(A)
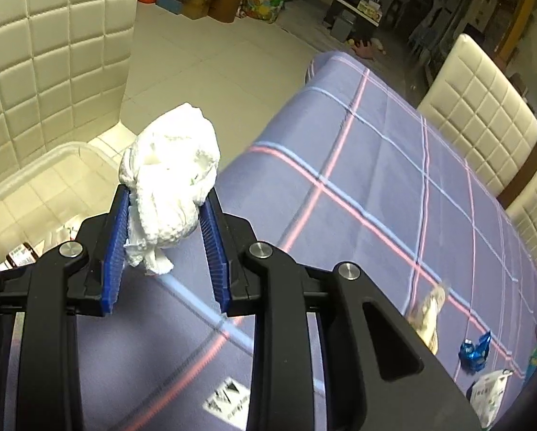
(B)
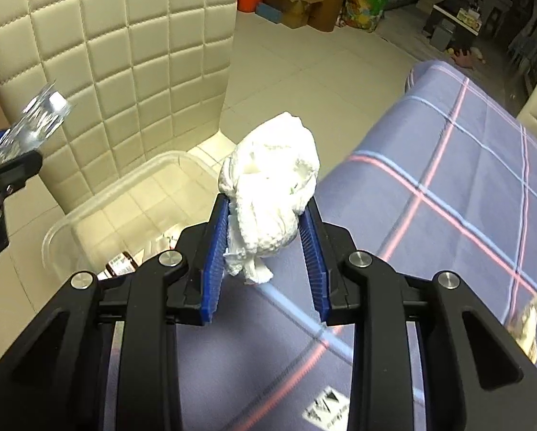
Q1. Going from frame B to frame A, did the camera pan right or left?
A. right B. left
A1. A

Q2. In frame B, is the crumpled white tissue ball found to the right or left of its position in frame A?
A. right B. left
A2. A

